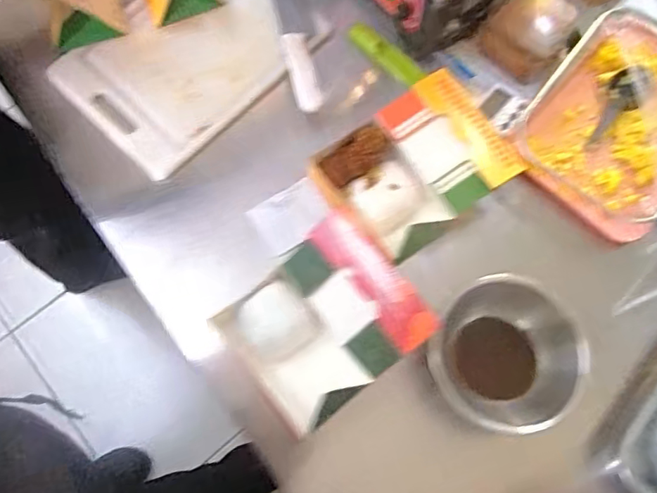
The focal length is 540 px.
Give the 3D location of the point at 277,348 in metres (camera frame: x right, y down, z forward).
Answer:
(-0.062, 0.123, 0.651)

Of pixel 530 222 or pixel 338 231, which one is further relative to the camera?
pixel 530 222

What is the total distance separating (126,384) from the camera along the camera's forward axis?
5.434 ft

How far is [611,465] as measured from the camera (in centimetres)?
66.4

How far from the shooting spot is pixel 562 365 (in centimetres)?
58.3

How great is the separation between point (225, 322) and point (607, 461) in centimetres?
50.6

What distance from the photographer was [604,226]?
721 millimetres

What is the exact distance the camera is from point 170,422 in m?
1.662

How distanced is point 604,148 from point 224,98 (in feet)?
1.794

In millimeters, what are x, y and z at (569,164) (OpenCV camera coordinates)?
(337, -115, 756)

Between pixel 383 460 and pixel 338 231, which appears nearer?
pixel 338 231

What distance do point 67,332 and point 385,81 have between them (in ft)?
4.195

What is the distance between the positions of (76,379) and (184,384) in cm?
32.3

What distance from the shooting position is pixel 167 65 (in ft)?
2.552

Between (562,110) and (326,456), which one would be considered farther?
(326,456)

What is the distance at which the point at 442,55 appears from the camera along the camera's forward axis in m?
0.838

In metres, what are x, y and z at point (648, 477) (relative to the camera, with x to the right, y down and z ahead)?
(0.375, 0.270, 0.632)

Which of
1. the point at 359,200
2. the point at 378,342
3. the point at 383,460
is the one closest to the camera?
the point at 378,342

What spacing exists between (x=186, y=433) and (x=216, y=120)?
3.938 feet

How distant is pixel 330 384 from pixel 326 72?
1.575 feet

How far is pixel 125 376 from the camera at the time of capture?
65.26 inches

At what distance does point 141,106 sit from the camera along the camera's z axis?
2.510 feet

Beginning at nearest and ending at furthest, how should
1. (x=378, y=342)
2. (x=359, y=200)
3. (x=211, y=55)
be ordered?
(x=378, y=342), (x=359, y=200), (x=211, y=55)
